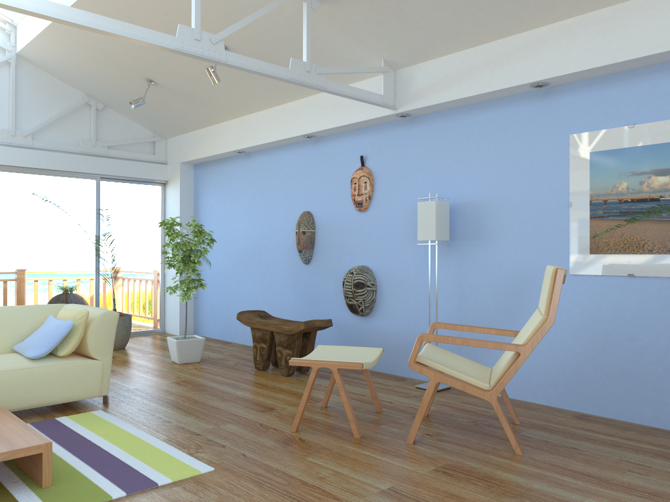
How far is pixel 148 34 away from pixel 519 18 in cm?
235

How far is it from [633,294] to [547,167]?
1018mm

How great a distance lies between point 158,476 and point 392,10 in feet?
10.8

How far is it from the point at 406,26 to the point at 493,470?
304 centimetres

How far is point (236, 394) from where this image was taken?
14.1 feet

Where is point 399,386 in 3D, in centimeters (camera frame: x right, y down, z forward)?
(51, 107, 457)

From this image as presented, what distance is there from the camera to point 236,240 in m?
6.79

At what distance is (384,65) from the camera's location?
15.3 feet

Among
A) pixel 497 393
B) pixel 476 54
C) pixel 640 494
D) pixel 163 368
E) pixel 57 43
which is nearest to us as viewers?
pixel 640 494

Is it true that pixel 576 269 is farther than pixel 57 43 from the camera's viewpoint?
No

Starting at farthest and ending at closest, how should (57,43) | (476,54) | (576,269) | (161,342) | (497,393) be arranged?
1. (161,342)
2. (57,43)
3. (476,54)
4. (576,269)
5. (497,393)

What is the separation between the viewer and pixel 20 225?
21.2ft

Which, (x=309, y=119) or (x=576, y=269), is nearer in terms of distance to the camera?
(x=576, y=269)

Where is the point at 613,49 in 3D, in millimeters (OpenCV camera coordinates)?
(1680, -1218, 3501)

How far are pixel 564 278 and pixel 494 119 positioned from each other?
1.65 metres

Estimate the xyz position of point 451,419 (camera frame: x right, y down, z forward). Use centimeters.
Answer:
(74, 107, 367)

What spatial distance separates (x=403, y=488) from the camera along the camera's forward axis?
2.58 m

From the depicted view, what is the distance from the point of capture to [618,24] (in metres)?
3.48

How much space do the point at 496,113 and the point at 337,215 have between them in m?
1.85

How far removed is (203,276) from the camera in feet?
24.1

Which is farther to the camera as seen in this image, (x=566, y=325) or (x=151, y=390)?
(x=151, y=390)

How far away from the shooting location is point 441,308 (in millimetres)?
4658

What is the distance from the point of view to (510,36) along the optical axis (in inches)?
158
